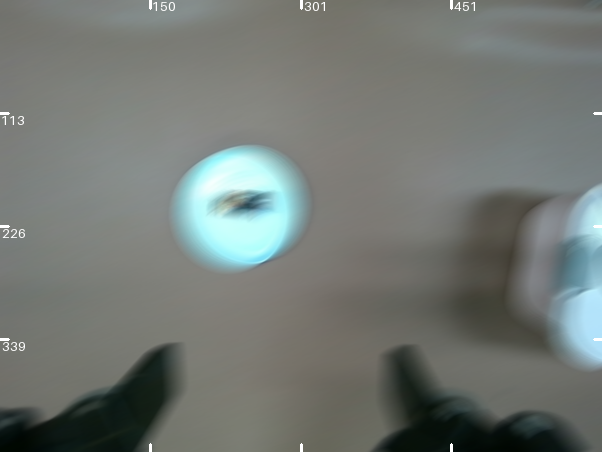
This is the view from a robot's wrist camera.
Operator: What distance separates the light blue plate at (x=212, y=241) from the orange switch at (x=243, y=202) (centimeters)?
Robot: ~8.8 centimetres
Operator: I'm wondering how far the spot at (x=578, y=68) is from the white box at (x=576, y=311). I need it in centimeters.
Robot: ~39.4 centimetres
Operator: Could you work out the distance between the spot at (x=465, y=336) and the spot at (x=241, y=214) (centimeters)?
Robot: ~41.7 centimetres
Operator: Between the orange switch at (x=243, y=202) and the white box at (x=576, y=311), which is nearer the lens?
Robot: the white box
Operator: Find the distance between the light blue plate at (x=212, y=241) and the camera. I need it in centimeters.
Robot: ~58.6 centimetres
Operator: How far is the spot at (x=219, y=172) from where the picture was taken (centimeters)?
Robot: ~57.9 centimetres
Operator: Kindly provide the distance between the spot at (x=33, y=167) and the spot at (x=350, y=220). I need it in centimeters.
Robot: ~52.1 centimetres
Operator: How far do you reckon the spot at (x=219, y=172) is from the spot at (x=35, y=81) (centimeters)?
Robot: ~33.1 centimetres
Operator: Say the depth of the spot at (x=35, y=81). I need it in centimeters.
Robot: ~58.0 centimetres
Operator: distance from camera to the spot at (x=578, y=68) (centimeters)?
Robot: ~57.4 centimetres
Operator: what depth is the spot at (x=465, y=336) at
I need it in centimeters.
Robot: ~59.6 centimetres
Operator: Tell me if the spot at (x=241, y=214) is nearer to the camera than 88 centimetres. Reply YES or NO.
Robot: YES
